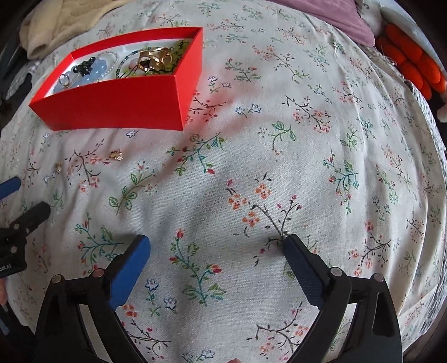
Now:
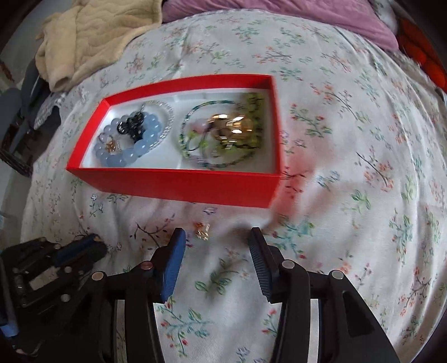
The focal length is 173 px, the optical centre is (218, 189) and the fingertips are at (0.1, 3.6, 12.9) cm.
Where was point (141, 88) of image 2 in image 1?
[100, 42]
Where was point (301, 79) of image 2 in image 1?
[244, 42]
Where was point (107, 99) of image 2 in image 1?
[73, 53]
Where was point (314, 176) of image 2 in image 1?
[232, 106]
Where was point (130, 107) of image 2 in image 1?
[88, 58]
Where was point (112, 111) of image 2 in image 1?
[74, 62]
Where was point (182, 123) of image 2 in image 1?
[121, 62]
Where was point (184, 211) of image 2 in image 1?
[111, 136]
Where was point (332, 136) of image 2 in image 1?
[260, 81]
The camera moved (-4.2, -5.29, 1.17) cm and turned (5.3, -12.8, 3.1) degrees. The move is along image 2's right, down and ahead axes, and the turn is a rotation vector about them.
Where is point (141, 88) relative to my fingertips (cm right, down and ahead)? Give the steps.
In image 1: (100, 42)
Lens distortion: too large to triangulate
Depth by eye ~ 14.1 cm
Right of the camera ~ -7.9 cm
Down from the camera ~ -10.2 cm
Offset = (right, down, depth) - fingertips = (-7.9, -10.2, 14.1) - (0.1, 3.6, 12.9) = (-8.0, -13.8, 1.2) cm
Between the fingers? no
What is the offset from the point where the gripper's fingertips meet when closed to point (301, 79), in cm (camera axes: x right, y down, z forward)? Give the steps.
In image 1: (244, 42)
Lens distortion: too large to triangulate
Depth by eye ~ 17.8 cm
Right of the camera ~ 11.1 cm
Down from the camera ~ -14.8 cm
Offset = (right, down, depth) - fingertips = (11.1, -14.8, 17.8) - (0.1, 3.6, 12.9) = (11.0, -18.4, 4.9) cm
Between the fingers? no
